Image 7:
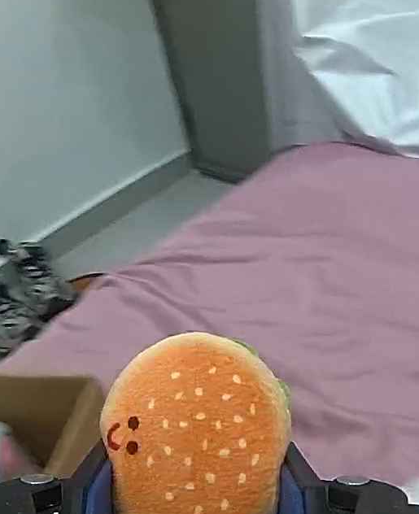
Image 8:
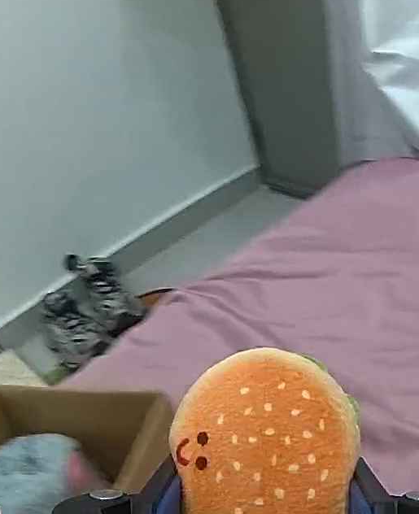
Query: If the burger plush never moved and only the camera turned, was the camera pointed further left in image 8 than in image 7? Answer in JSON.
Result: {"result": "yes"}
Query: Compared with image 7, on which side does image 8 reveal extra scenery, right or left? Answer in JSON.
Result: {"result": "left"}
